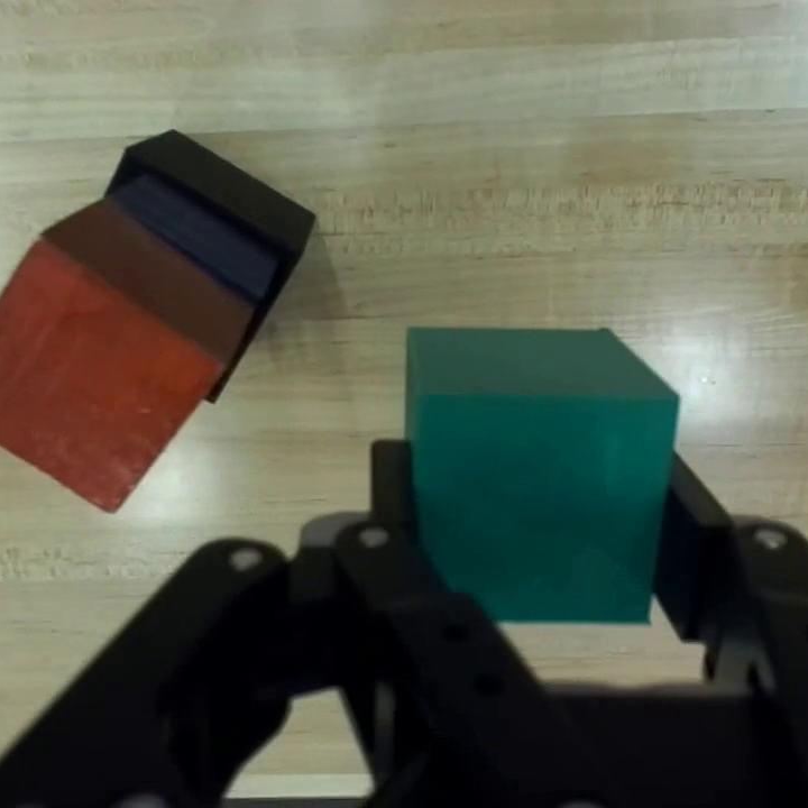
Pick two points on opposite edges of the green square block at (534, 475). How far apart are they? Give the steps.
Physical size ≈ 4.5 cm
Endpoints: (412, 474), (670, 477)
Size in the image = sqrt((670 - 412)^2 + (477 - 474)^2) = 258 px
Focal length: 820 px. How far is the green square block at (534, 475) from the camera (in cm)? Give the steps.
Distance from the camera = focal length * physical size / size in the image = 820 * 4.5 / 258 = 14.3 cm
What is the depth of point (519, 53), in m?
0.31
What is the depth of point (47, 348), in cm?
18.3
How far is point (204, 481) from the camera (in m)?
0.38
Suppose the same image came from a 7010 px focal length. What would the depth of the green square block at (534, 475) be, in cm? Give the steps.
Distance from the camera = focal length * physical size / size in the image = 7010 * 4.5 / 258 = 122.3 cm
